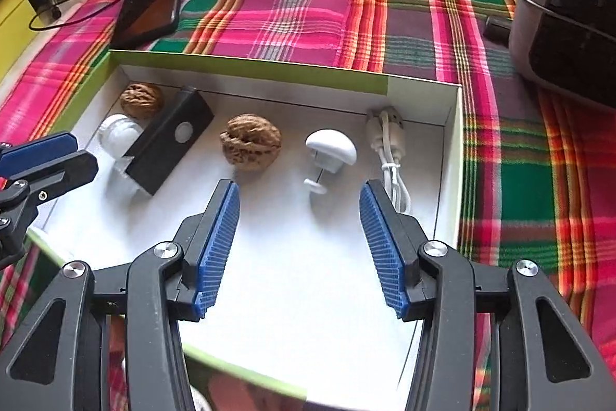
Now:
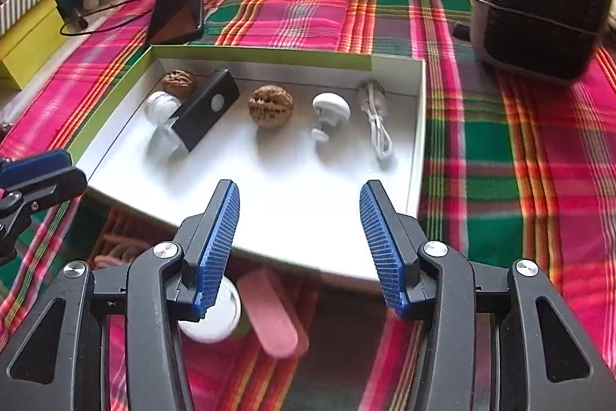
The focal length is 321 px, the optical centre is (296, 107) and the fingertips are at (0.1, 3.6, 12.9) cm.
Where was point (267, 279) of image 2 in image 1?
[243, 390]
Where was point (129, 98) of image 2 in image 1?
[90, 111]
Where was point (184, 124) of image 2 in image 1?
[144, 159]
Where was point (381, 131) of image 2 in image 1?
[398, 185]
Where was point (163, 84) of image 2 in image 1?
[122, 102]
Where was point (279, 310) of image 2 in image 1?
out of view
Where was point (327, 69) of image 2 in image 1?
[328, 88]
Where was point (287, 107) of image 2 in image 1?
[272, 146]
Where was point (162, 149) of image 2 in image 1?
[122, 189]
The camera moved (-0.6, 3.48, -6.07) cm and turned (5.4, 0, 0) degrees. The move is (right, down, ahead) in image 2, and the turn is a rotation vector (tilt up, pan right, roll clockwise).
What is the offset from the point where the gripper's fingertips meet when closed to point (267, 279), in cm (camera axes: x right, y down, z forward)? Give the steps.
Match in image 1: (243, 390)
Lens distortion: too large to triangulate
Depth by eye: about 14.0 cm
Right of the camera: about -1.4 cm
Down from the camera: about 8.4 cm
From the fingertips = (right, down, depth) - fingertips = (-1.4, 8.4, 14.0) - (0.1, 3.6, 12.9) = (-1.5, 4.8, 1.1) cm
Is that point where the fingertips would close? no
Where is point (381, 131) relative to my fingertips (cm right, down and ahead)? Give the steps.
Match in image 1: (398, 185)
Lens distortion: small
With the camera's turn undone = (398, 185) rotated by (-5.4, 0, 0) degrees = (401, 218)
Shift in y = 218 - 131 = 87 px
Pixels from centre = 218 - 107 = 111 px
Depth = (focal length * move down - pixels from centre * move ahead) / shift = (321 * 3.48 - 111 * (-6.07)) / 87 = (1117.08 - (-673.77)) / 87 = 1790.85 / 87 = 20.6 cm
Right of the camera: about 5.6 cm
Down from the camera: about 1.5 cm
From the fingertips = (right, down, depth) - fingertips = (5.6, 1.5, 20.6) - (0.1, 3.6, 12.9) = (5.5, -2.1, 7.7) cm
Is that point where the fingertips would close? no
